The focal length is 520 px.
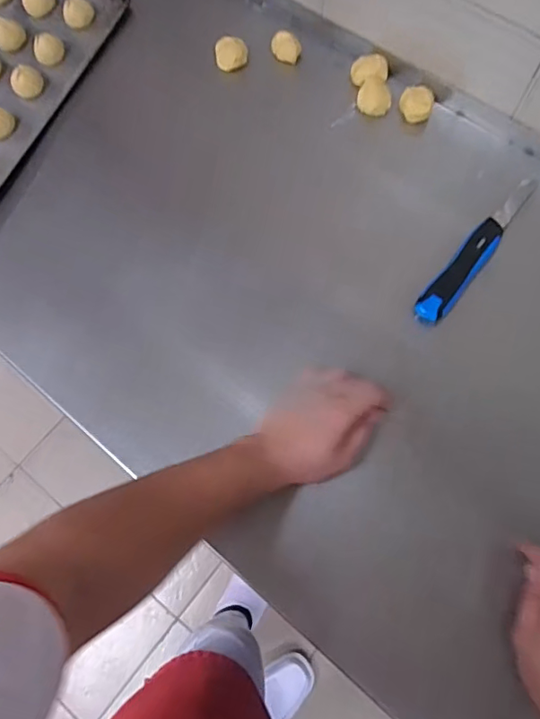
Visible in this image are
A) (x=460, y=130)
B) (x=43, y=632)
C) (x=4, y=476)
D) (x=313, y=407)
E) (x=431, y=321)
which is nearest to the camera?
(x=43, y=632)

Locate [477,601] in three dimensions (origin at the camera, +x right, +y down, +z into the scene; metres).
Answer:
(0.196, 0.229, 0.488)

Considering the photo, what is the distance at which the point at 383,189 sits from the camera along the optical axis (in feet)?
2.202

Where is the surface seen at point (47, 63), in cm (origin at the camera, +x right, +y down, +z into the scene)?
(-31.9, -42.4, 73.8)

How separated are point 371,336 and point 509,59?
14.76 inches

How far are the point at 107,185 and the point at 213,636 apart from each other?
0.646 m

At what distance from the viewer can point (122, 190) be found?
65.0 centimetres

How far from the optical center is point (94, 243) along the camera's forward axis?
2.057 ft

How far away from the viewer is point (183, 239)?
640 mm

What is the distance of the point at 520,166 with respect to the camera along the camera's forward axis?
25.38 inches

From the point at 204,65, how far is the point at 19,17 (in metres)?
0.297

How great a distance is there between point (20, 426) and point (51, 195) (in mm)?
964

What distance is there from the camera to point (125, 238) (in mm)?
631

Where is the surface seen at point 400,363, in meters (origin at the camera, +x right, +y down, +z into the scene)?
(0.143, 0.004, 0.565)

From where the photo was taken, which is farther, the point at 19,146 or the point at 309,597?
the point at 19,146

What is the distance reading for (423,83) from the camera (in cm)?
69.9

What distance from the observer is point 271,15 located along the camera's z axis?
2.530 feet

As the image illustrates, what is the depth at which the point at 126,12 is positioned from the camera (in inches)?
30.73

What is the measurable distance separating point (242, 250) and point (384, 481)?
1.061ft

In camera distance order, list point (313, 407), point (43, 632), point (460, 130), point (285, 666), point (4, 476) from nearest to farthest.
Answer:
point (43, 632), point (313, 407), point (460, 130), point (285, 666), point (4, 476)

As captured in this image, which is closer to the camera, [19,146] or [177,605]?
[19,146]

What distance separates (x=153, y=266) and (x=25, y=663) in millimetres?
465
